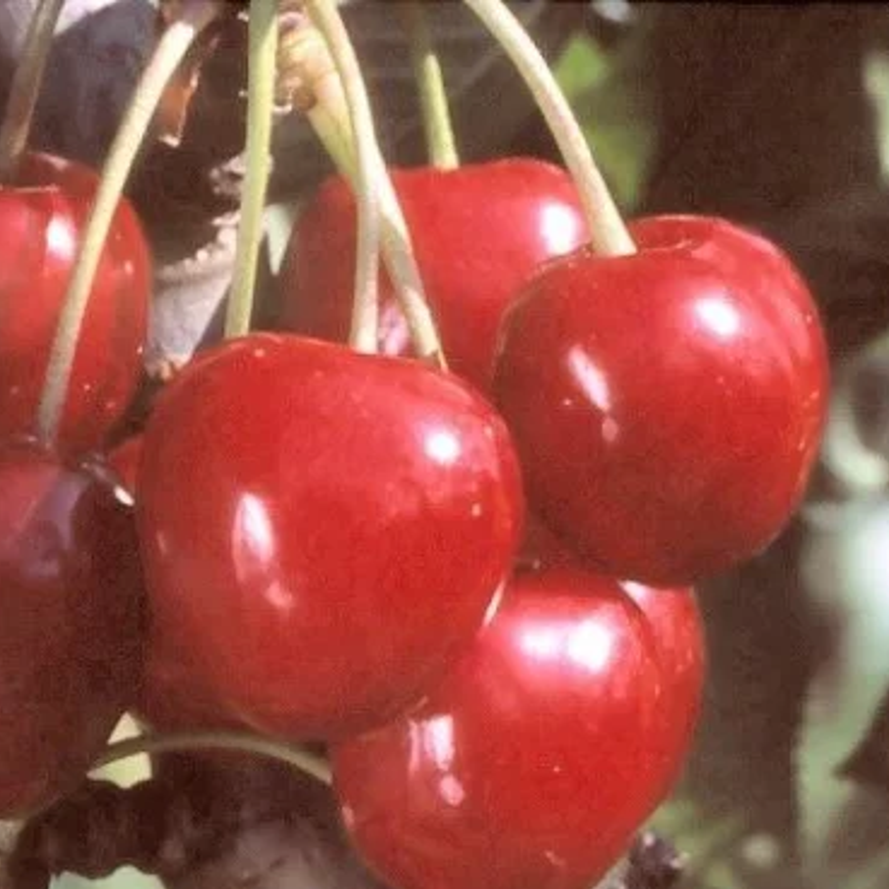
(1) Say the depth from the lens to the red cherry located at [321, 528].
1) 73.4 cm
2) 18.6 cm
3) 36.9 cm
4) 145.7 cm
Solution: 2
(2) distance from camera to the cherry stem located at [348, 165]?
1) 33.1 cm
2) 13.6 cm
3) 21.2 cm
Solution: 3
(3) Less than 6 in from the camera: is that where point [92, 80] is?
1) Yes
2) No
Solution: 2
